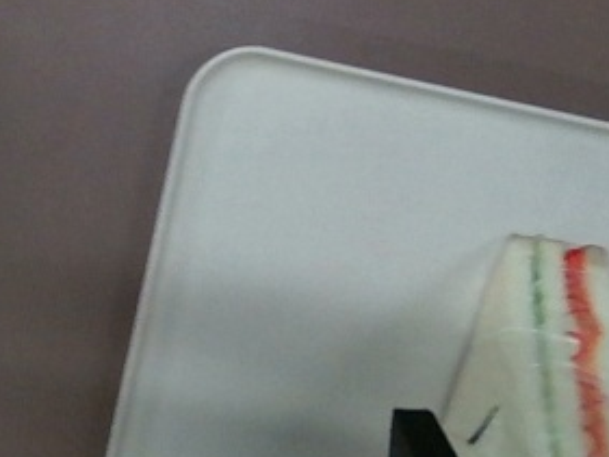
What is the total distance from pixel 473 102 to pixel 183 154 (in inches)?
5.76

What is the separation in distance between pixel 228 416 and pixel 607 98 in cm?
24.7

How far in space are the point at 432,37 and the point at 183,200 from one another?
14.8 cm

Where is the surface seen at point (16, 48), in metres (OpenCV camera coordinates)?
(-0.146, -0.091, 0.407)

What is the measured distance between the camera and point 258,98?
16.38 inches

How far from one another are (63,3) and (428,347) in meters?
0.252

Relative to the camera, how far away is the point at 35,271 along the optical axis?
1.382 ft

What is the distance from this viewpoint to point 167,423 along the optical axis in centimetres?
43.2

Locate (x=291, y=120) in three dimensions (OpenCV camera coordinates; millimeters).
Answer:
(-7, -54, 419)

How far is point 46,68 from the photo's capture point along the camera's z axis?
41.0cm

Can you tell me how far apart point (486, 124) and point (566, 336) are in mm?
108

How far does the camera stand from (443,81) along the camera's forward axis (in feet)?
1.391

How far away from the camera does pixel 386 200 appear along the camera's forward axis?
42.7 centimetres

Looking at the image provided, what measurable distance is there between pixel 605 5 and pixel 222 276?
0.764 feet

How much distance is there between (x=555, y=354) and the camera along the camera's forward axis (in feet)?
1.373

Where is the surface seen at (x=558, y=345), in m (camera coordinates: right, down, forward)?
(0.118, 0.054, 0.419)

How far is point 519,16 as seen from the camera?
42.3cm

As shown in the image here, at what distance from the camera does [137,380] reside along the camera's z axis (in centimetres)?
42.8

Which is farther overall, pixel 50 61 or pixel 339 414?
pixel 339 414
